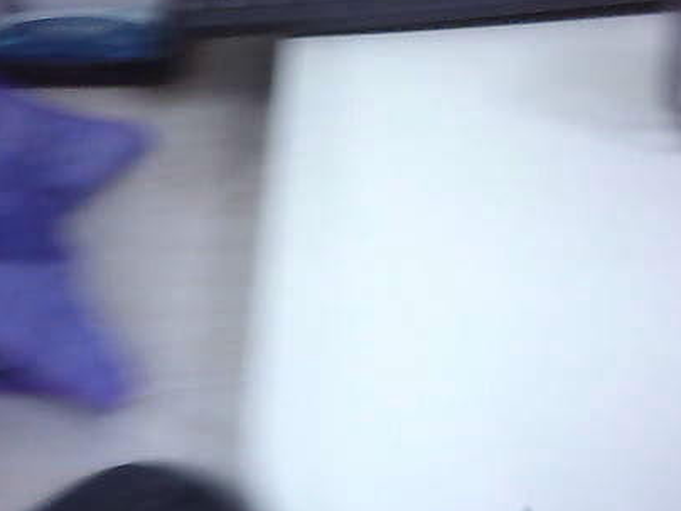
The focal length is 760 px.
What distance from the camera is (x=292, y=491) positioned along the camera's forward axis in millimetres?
190

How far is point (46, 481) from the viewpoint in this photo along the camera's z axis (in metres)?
0.260

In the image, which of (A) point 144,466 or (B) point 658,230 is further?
(B) point 658,230

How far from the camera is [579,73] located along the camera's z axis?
15.01 inches

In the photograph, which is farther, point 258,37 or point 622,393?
point 258,37

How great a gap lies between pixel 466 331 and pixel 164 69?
0.360 meters

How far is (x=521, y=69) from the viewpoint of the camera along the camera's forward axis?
1.271 ft

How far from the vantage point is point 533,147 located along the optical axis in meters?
0.325

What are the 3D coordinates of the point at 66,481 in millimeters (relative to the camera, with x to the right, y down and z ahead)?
(-94, 78, 260)

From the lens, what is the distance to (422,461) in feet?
0.648

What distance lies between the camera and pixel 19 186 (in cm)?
35.7

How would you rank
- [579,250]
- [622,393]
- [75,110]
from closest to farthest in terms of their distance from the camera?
[622,393] → [579,250] → [75,110]

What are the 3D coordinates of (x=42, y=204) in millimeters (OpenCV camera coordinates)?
(-143, -24, 363)

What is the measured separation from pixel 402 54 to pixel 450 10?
42 millimetres

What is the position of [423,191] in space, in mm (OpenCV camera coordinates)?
(33, -25, 301)

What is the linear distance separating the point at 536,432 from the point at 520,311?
4.9 centimetres

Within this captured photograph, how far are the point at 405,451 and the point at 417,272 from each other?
2.99 inches

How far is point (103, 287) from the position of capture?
13.52 inches

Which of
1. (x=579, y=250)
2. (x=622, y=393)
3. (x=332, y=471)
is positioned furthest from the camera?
(x=579, y=250)

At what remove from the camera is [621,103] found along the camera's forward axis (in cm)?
35.3

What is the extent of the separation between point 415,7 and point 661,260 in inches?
8.68

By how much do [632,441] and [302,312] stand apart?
0.102 meters

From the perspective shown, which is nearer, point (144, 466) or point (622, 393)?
point (622, 393)
